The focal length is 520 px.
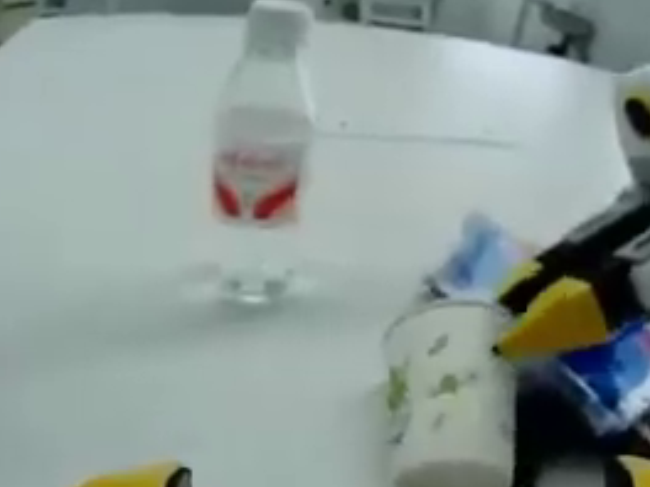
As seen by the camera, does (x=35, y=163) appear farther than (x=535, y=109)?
No

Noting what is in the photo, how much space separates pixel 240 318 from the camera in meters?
0.313

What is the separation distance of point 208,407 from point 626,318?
20.7 cm

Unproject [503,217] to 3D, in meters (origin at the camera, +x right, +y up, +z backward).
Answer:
(0.163, 0.024, -0.461)

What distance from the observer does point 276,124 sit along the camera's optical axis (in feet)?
0.845

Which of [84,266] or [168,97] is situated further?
[168,97]

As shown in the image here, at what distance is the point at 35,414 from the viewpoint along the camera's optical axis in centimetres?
23.1

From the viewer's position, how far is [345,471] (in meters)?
0.235

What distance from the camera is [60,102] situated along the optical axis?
548 millimetres

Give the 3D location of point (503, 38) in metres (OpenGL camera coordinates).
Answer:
(1.210, 1.436, -3.280)

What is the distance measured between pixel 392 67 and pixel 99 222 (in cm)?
60.1

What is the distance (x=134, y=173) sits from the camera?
0.435 m

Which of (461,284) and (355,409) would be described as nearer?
(355,409)

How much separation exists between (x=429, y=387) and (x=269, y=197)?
0.424 feet

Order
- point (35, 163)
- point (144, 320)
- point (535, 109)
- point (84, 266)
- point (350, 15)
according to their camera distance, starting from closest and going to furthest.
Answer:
point (144, 320)
point (84, 266)
point (35, 163)
point (535, 109)
point (350, 15)

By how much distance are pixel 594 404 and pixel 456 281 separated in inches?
5.28

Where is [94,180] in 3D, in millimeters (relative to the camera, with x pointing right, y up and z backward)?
(-198, 53, -416)

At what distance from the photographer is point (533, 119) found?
727 millimetres

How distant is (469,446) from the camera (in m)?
0.193

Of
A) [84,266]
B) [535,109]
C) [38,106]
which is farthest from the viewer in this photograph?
[535,109]

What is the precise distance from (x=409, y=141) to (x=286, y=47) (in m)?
0.347

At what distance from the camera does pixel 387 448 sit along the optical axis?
0.813 ft

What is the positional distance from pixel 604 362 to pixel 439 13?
337.7cm
